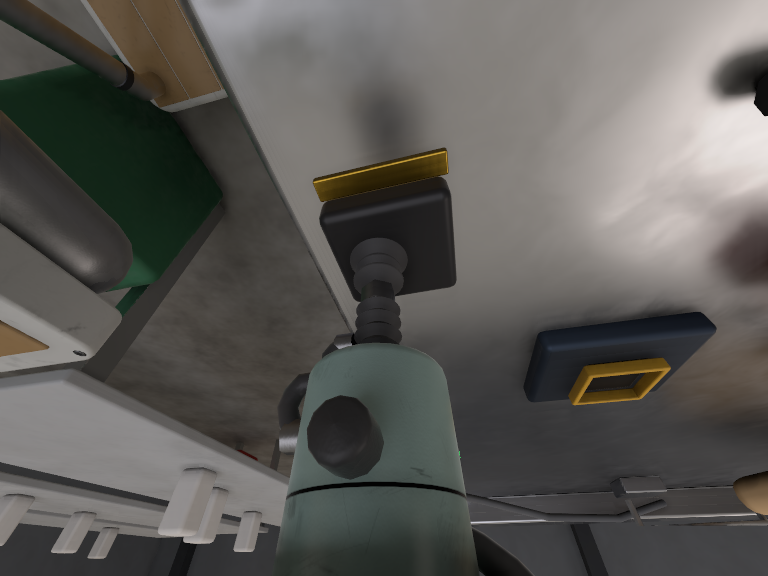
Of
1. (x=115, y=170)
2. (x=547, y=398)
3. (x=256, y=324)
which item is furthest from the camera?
(x=256, y=324)

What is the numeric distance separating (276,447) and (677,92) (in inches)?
146.02

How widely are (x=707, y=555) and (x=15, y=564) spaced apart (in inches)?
280.50

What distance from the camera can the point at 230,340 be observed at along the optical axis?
1818 mm

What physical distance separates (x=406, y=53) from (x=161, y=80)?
3.019 ft

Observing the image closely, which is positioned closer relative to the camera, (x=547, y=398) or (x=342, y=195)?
(x=342, y=195)

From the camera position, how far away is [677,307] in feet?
0.998

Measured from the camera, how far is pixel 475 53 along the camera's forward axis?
15.4cm

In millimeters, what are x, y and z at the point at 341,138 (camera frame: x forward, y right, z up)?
(183, -27, 95)

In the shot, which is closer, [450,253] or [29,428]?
[450,253]

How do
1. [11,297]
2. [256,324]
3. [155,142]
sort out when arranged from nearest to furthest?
1. [11,297]
2. [155,142]
3. [256,324]

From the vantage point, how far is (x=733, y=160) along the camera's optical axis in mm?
195

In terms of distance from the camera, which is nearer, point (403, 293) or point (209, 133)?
point (403, 293)

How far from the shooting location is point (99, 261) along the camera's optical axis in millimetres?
151

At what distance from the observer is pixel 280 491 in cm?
132.4

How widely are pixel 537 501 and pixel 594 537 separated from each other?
367.3 cm

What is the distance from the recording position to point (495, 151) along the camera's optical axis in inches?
7.47

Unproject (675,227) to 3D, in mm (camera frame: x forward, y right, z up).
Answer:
(233, 236, 49)

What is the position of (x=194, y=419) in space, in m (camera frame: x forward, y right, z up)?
(2.744, -1.805, -1.252)

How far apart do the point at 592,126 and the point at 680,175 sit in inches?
3.32

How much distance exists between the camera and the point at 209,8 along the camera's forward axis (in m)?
0.141

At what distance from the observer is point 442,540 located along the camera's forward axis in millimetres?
48

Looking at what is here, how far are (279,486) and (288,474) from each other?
12.280 ft
